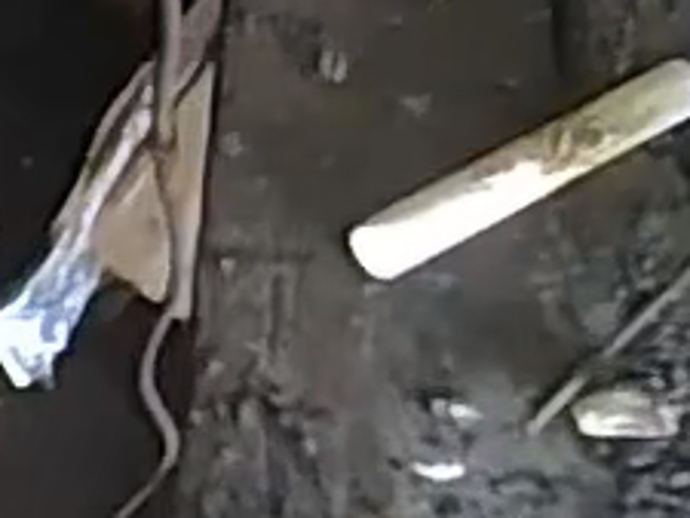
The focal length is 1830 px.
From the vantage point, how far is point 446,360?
1.165 feet

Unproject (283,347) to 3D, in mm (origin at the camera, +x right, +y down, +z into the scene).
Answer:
(-12, 17, 350)

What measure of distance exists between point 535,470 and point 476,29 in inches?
3.59

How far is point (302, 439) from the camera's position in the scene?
1.136 feet

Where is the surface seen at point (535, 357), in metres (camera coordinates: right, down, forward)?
(0.037, 0.019, 0.362)

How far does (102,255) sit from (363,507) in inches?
25.87

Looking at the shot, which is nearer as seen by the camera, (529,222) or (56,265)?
(529,222)

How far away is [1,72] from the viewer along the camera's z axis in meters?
1.30

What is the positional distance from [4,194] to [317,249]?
0.95 metres

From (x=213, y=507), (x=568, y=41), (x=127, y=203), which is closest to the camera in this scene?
(x=213, y=507)

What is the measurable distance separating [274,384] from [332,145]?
5.1 centimetres

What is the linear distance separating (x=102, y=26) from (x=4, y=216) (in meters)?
0.15

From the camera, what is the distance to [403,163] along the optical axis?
36.6 cm

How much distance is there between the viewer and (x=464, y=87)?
1.230 ft

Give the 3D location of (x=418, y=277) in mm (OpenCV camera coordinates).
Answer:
(14, 4, 359)

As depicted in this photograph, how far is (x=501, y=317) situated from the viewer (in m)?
0.36

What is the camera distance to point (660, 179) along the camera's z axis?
0.37 meters

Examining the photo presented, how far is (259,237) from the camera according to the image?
0.36 meters

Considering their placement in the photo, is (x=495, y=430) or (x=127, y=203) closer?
(x=495, y=430)

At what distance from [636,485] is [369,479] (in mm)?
51

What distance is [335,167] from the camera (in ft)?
1.19

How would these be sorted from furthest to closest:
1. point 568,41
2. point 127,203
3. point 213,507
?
point 127,203
point 568,41
point 213,507

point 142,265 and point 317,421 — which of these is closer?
point 317,421
